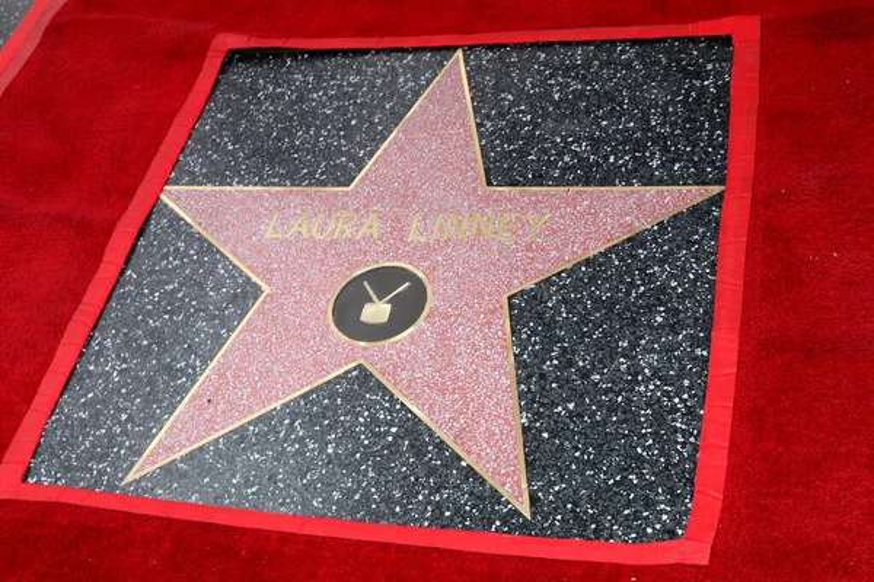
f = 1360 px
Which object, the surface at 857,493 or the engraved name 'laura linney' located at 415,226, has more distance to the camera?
the engraved name 'laura linney' located at 415,226

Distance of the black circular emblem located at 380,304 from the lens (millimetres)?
Roughly 1674 millimetres.

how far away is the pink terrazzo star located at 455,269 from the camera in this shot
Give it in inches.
Estimated at 66 inches.

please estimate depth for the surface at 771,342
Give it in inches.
It's 60 inches away.

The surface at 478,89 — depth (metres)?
The surface at 478,89 sits about 1.87 metres away.

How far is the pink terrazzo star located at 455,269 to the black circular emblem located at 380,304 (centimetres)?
Approximately 10 centimetres.

